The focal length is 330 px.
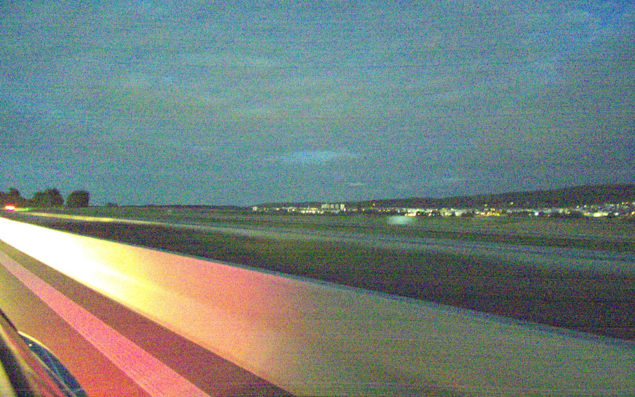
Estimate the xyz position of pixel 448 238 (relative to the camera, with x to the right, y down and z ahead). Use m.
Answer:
(8.48, 2.50, 20.60)

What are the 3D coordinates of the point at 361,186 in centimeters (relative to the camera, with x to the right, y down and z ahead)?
(424, -92, 2856)

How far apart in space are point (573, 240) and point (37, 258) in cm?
2217

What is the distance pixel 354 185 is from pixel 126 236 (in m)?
22.7

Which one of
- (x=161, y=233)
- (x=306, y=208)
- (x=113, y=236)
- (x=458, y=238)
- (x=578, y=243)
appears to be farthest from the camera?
(x=458, y=238)

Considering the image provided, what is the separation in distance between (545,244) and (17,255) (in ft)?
73.2

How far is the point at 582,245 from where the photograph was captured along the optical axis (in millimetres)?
16317

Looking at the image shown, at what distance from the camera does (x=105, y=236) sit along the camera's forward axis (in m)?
8.06

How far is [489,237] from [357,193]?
11770 mm

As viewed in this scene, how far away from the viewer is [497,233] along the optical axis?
19.0 m

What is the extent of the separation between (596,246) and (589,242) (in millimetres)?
345

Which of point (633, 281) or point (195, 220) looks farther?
point (195, 220)

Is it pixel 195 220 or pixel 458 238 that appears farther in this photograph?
pixel 195 220

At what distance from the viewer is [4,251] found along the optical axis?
34.5ft

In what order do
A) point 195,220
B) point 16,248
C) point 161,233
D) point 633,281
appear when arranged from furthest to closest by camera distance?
1. point 195,220
2. point 16,248
3. point 161,233
4. point 633,281

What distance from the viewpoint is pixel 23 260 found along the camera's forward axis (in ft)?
29.1

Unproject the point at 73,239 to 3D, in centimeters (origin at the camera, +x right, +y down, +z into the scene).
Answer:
(-532, 91, 734)

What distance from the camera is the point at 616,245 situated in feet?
51.5

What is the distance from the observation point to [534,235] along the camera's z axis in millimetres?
17823

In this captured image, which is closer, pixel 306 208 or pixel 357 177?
pixel 306 208

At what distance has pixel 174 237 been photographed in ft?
26.8

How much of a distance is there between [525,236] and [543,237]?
2.65ft

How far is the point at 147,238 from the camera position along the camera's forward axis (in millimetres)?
7679
